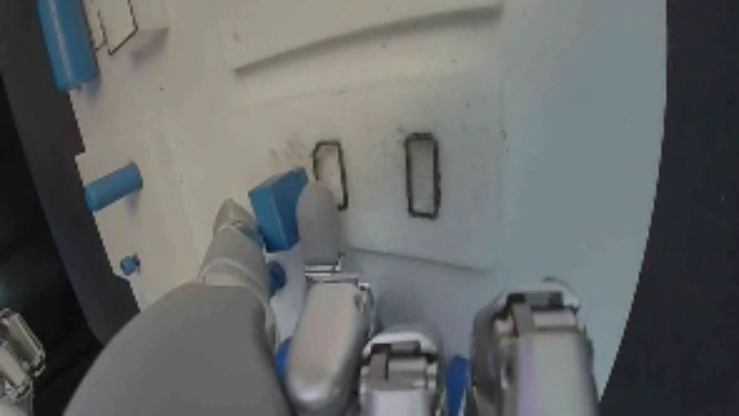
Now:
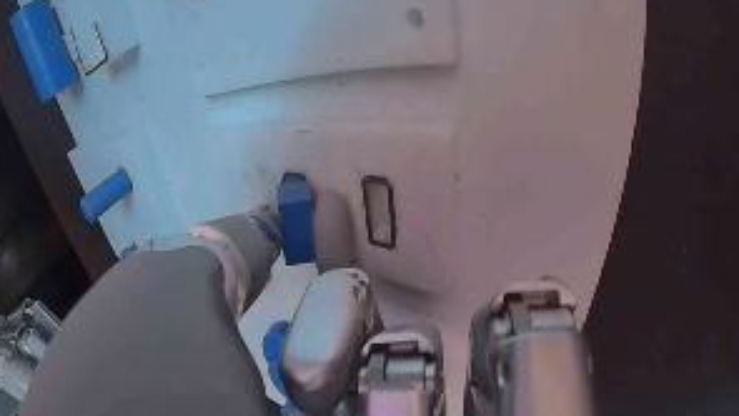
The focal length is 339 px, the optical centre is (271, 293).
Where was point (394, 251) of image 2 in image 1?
[436, 221]
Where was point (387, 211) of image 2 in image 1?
[430, 174]
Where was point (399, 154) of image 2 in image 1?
[446, 105]
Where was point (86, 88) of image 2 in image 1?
[105, 80]
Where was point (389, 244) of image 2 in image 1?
[431, 213]
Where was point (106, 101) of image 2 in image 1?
[124, 92]
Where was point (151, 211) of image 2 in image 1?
[159, 216]
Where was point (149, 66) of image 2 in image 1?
[175, 50]
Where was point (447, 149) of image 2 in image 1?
[493, 99]
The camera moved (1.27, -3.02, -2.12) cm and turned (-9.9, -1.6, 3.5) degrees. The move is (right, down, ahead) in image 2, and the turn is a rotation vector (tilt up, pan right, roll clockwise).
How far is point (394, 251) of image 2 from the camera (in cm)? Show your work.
In image 1: (436, 221)
Lens distortion: too large to triangulate
Depth ≈ 12.7 cm
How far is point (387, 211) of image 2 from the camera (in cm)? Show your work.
In image 1: (430, 174)
Lens distortion: too large to triangulate
Depth ≈ 11.9 cm
